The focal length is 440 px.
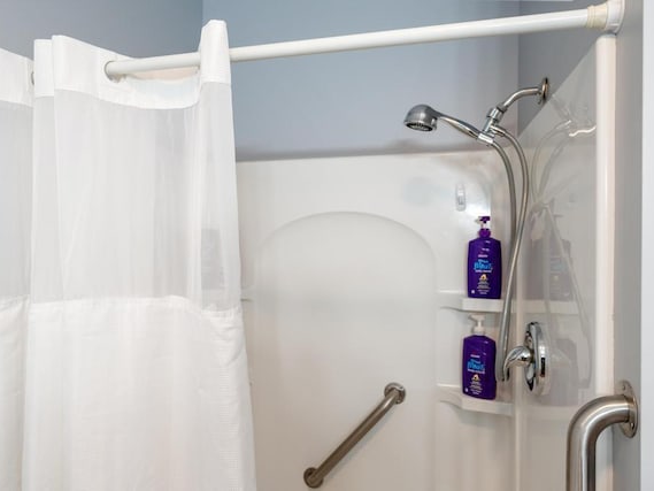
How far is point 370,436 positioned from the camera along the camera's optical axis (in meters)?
1.47

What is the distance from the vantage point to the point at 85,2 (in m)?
1.19

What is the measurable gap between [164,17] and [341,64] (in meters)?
0.66

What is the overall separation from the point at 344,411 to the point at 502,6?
1.45 metres

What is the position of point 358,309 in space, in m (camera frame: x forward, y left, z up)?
(1.49, -0.11, -0.22)

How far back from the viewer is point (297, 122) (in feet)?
5.29

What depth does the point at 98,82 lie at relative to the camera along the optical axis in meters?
0.90

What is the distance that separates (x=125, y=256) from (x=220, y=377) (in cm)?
32

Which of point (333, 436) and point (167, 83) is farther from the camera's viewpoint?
point (333, 436)

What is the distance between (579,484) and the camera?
0.59 meters

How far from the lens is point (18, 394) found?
0.91 metres

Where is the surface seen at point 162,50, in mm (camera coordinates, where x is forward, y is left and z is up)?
(1553, 593, 704)

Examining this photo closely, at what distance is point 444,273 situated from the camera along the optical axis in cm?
138

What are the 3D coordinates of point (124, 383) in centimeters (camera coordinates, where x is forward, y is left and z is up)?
(90, 42, -29)

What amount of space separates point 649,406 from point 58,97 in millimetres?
1124

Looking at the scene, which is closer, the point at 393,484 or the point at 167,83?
the point at 167,83

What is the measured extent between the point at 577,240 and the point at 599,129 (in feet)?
0.64

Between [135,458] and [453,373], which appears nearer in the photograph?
[135,458]

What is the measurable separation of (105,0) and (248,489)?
1.36 metres

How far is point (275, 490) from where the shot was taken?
61.3 inches

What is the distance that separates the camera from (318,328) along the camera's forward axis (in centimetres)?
153
